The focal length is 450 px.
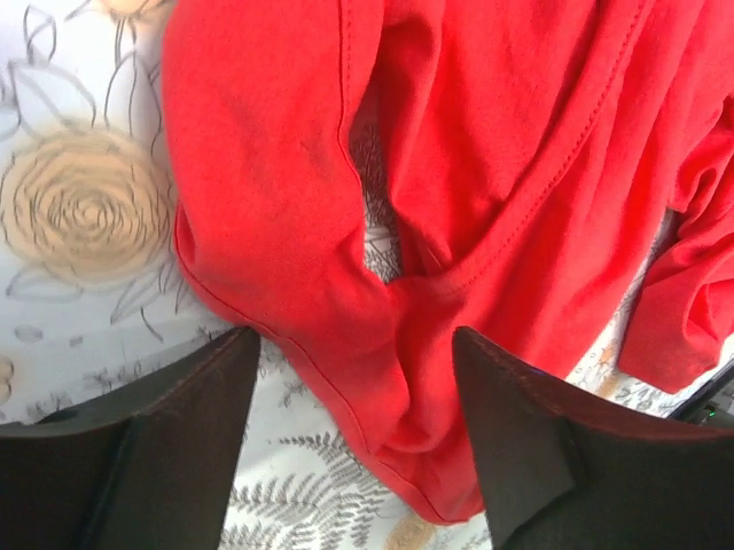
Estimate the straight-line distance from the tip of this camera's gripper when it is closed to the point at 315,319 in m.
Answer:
0.015

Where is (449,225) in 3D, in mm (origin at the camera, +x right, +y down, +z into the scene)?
(31, -18, 152)

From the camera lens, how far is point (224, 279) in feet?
0.398

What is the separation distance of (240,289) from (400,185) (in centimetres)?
5.8

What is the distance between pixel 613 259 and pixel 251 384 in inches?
5.64

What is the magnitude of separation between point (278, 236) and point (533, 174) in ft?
0.277

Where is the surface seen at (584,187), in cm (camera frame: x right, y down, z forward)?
(7.3, -3.0, 14.5)

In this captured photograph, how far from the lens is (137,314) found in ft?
0.421

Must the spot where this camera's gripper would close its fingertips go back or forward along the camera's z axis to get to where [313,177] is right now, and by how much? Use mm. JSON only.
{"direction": "back", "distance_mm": 32}

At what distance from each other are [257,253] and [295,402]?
7.5cm

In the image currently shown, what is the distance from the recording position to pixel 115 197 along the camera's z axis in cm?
11.5

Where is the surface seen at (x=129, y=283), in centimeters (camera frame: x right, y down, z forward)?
(-6.4, 0.1, 12.4)

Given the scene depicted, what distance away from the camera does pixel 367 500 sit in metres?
0.220

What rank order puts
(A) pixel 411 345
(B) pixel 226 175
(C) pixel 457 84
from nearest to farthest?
(B) pixel 226 175 < (C) pixel 457 84 < (A) pixel 411 345

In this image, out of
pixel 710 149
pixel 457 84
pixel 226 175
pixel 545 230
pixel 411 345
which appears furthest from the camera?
pixel 710 149

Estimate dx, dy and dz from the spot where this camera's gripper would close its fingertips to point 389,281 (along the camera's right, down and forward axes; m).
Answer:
(0.014, -0.017, 0.027)

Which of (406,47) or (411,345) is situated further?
(411,345)

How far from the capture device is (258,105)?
0.101 meters

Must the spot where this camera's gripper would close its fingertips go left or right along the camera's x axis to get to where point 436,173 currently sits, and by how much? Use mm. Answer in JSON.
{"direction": "right", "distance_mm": 27}

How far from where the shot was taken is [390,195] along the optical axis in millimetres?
141

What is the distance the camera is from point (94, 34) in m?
0.101

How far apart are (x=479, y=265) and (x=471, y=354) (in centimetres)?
4.2

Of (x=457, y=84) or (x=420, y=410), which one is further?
(x=420, y=410)

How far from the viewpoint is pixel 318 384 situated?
0.163 meters

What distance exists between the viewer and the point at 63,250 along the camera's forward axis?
0.370 ft

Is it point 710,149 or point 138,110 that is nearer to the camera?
point 138,110

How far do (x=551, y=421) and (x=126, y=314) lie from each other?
0.366 feet
